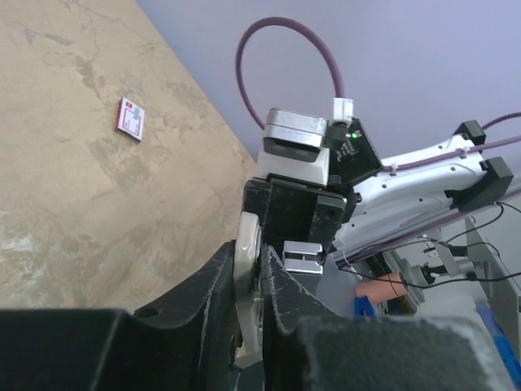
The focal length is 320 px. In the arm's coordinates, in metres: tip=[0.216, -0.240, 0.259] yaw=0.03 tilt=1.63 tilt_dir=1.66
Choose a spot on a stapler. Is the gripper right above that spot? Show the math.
Stapler: at (247, 273)
Spot straight below the gripper: (26, 373)
Error right in the picture ≈ -0.010 m (measured parallel to the ground, though from here the point appears right of the landing spot)
Error up in the picture ≈ -0.022 m (measured parallel to the ground, though from here the point appears above the landing spot)
Picture right, in the arm's axes = (cos(yaw), sin(yaw)) = (cos(0.03), sin(0.03)) = (1.000, 0.030)
Picture up, in the arm's axes = (-sin(yaw), cos(yaw)) = (-0.030, 1.000)
Move = error right * picture right + error up * picture up = -0.010 * (1.000, 0.030) + (-0.022) * (-0.030, 1.000) = (-0.009, -0.022) m
New position = tip + move = (0.216, -0.240) + (-0.009, -0.022) = (0.207, -0.262) m
Length of the move = sqrt((-0.009)^2 + (-0.022)^2) = 0.024 m
Lined up (within 0.02 m)? 0.024 >= 0.02, so no
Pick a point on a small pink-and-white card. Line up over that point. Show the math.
Small pink-and-white card: at (130, 119)
Spot straight below the gripper: (26, 373)
Error right in the picture ≈ -0.033 m (measured parallel to the ground, though from here the point appears right of the landing spot)
Error up in the picture ≈ 0.344 m
Picture right, in the arm's axes = (cos(yaw), sin(yaw)) = (cos(0.03), sin(0.03)) = (1.000, 0.030)
Picture up, in the arm's axes = (-sin(yaw), cos(yaw)) = (-0.030, 1.000)
Move = error right * picture right + error up * picture up = -0.033 * (1.000, 0.030) + 0.344 * (-0.030, 1.000) = (-0.043, 0.343) m
New position = tip + move = (0.216, -0.240) + (-0.043, 0.343) = (0.173, 0.103) m
Length of the move = sqrt((-0.043)^2 + 0.343^2) = 0.346 m
Lined up to begin with (within 0.02 m)? 0.346 >= 0.02, so no
